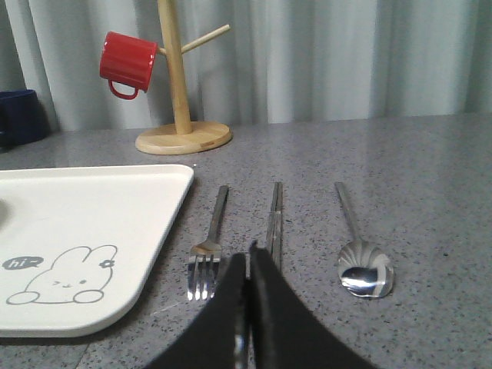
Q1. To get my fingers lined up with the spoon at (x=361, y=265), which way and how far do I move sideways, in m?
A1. 0.079 m right, approximately.

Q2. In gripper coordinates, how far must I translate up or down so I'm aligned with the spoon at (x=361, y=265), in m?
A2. Go 0.081 m down.

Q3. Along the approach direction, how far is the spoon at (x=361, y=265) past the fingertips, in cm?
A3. 13.0 cm more.

